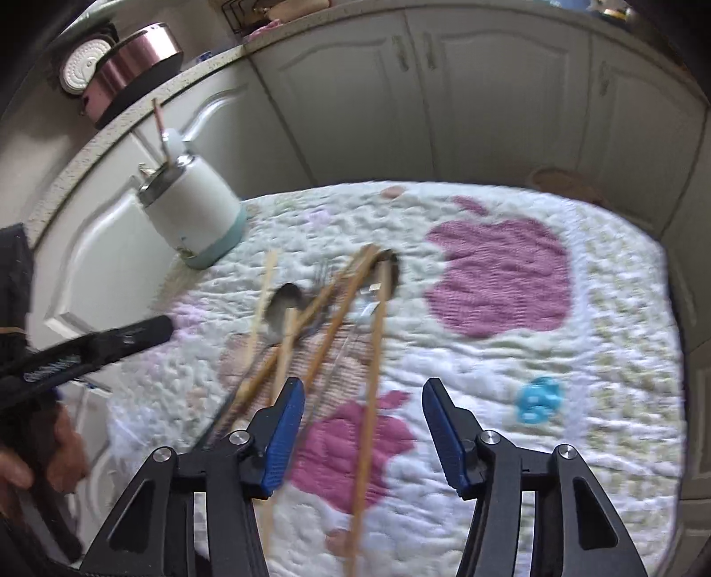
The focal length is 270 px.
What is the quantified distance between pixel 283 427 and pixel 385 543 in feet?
0.37

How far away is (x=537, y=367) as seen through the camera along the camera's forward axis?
0.480 ft

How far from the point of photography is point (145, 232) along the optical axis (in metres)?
0.41

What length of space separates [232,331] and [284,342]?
0.07m

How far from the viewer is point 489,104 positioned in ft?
1.60

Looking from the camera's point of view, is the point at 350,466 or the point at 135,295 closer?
the point at 350,466

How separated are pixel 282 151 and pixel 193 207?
0.67m

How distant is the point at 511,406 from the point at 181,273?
0.38 meters

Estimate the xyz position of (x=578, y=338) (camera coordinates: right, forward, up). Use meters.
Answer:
(0.152, 0.144, -0.016)

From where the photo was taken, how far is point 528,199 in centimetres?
20.6

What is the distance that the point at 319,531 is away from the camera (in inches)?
5.34

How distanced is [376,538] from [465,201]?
27.2cm

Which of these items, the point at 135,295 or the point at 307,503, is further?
the point at 135,295

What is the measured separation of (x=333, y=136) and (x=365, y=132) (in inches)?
4.21

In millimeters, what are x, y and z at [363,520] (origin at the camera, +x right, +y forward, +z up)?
(3, 133, -126)

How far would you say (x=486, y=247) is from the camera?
0.20 meters

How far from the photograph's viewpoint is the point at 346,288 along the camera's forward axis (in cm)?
21.3

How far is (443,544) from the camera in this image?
11.3 cm

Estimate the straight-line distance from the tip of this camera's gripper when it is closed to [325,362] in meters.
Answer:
0.07

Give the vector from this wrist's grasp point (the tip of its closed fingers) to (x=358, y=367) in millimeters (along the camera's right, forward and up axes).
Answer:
(0, 55, 1)

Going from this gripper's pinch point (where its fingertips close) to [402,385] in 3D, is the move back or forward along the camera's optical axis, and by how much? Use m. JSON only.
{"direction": "forward", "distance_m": 0.041}

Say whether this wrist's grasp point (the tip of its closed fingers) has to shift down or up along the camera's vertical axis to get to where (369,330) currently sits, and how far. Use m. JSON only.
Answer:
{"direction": "up", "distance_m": 0.026}

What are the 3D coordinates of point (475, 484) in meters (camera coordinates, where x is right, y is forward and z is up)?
(0.033, 0.061, -0.047)

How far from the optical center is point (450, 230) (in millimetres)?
216

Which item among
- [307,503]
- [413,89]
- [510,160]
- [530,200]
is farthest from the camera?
[510,160]

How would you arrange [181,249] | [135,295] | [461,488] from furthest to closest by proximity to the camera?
[135,295] > [181,249] > [461,488]

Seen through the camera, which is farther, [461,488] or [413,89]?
[413,89]
